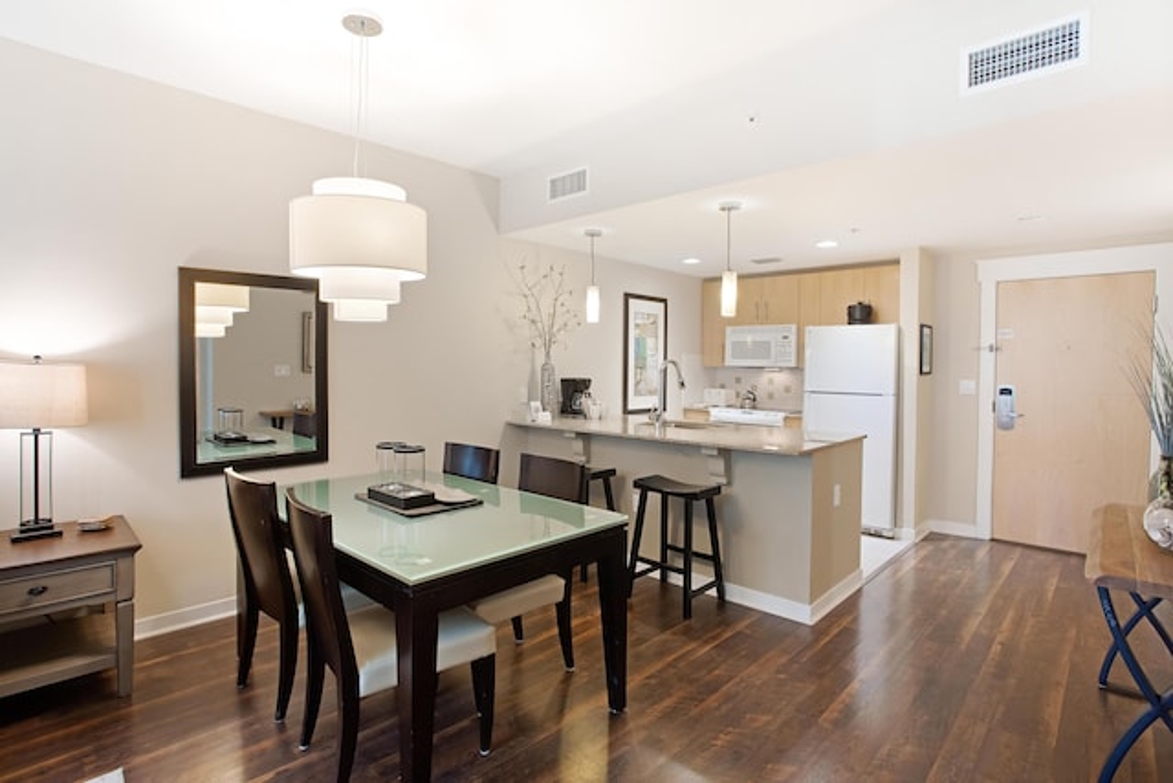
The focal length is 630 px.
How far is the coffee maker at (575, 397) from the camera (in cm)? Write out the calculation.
Edge pixels: (575, 377), (575, 415)
Physical size ≈ 28.9 cm
Size in pixels = 415 - 377 = 38 px
Distance = focal length * physical size / size in pixels = 630 * 28.9 / 38 = 479.1 cm
